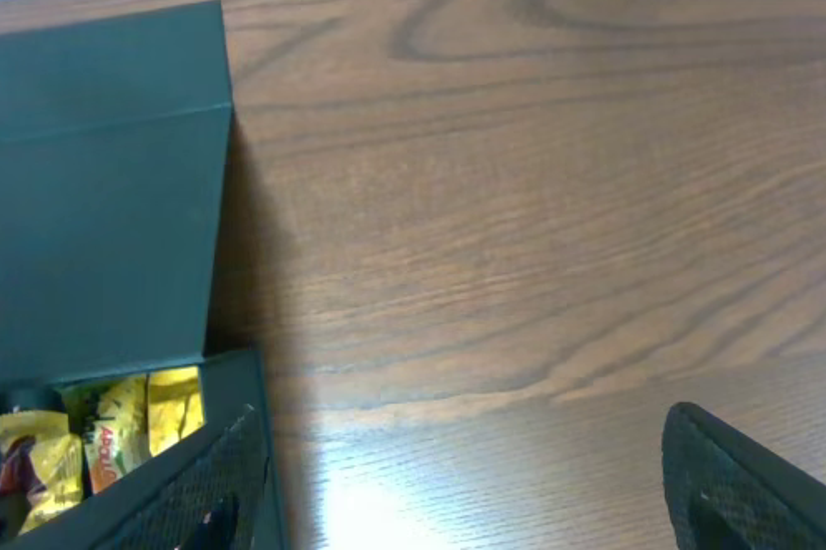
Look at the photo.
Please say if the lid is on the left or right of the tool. Left
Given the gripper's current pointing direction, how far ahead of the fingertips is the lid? 25.1 cm
